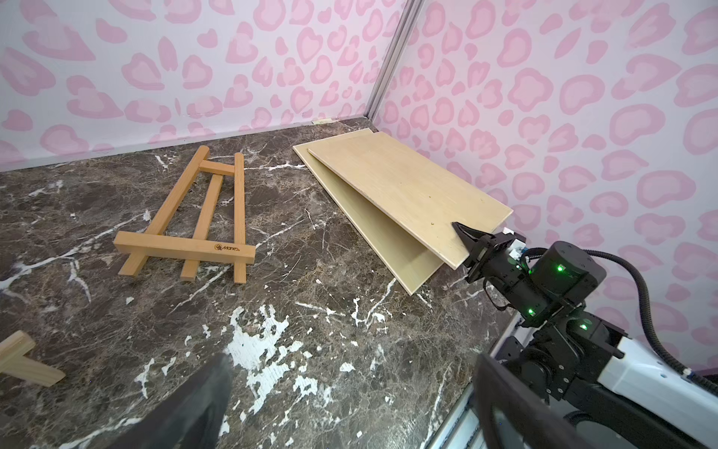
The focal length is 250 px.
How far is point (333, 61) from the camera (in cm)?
67.9
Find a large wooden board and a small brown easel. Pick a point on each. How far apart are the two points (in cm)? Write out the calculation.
Large wooden board: at (417, 192), depth ≈ 60.0 cm
Small brown easel: at (150, 244), depth ≈ 37.3 cm
Gap in the image plane ≈ 46.7 cm
Depth gap = 60.0 - 37.3 = 22.7 cm
Total distance = √(gap in the image plane² + depth gap²) = √(46.7² + 22.7²) = 51.9 cm
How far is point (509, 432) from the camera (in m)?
0.08
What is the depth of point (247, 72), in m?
0.57
